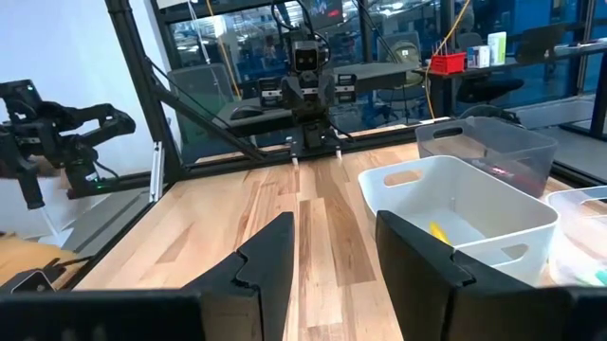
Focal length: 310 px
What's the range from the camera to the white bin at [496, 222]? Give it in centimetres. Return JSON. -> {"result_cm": 34.4}
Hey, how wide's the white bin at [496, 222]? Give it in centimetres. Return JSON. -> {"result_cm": 9.3}
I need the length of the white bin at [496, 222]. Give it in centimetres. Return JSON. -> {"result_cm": 21.5}
